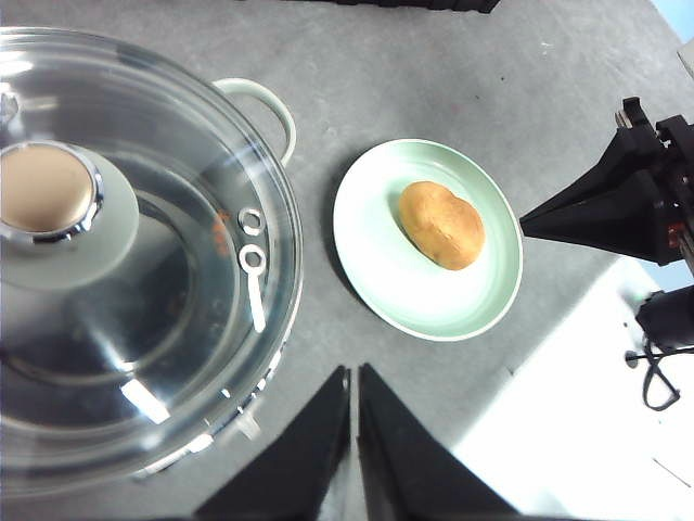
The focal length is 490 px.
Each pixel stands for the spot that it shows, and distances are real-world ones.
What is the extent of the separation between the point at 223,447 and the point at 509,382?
0.268m

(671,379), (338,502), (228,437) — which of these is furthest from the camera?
(671,379)

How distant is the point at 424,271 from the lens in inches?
18.88

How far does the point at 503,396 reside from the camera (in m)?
0.471

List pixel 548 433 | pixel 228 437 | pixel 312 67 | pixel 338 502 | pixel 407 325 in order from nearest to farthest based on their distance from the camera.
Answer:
pixel 338 502 → pixel 228 437 → pixel 407 325 → pixel 548 433 → pixel 312 67

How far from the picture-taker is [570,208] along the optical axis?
0.318 metres

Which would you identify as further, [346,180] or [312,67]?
[312,67]

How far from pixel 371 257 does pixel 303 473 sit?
1.280ft

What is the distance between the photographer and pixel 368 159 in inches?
18.69

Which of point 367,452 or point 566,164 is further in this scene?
point 566,164

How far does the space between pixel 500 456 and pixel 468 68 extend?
16.85 inches

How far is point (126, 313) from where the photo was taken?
339 mm

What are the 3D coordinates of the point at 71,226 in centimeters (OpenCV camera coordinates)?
(-11.9, -1.4, 20.3)

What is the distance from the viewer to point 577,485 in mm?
468

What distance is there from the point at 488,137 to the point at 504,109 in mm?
50

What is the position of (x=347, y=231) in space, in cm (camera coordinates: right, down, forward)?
(-1.3, -2.6, 45.7)

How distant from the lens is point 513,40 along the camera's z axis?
0.629 meters

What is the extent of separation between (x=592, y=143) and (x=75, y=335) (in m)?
0.598

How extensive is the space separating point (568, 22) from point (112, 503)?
0.751 m

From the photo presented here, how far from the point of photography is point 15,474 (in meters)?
0.220

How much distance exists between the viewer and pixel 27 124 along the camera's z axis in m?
0.292

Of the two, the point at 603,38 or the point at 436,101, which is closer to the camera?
the point at 436,101

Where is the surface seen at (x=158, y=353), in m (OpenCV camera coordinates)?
(-0.140, 0.065, 0.344)
